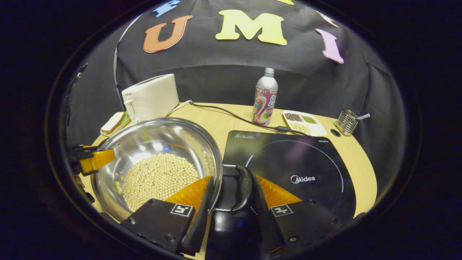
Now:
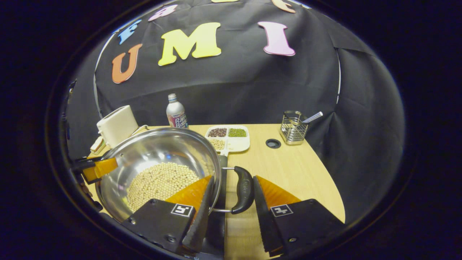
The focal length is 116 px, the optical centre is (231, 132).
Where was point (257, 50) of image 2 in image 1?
[317, 51]
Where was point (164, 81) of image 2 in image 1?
[219, 56]
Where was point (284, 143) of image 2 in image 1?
[341, 133]
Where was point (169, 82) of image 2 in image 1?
[226, 57]
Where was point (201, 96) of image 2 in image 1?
hidden
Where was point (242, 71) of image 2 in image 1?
[303, 65]
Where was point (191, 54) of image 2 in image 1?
[257, 36]
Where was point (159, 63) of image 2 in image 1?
[217, 37]
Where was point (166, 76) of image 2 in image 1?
[222, 51]
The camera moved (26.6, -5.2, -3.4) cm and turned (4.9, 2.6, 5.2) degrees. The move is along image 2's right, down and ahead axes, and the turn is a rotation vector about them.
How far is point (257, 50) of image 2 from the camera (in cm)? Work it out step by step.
Same point in image 1: (317, 51)
Lens distortion: too large to triangulate
Depth ≈ 41.8 cm
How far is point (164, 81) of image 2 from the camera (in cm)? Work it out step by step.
Same point in image 1: (219, 56)
Lens distortion: too large to triangulate
Depth ≈ 50.0 cm
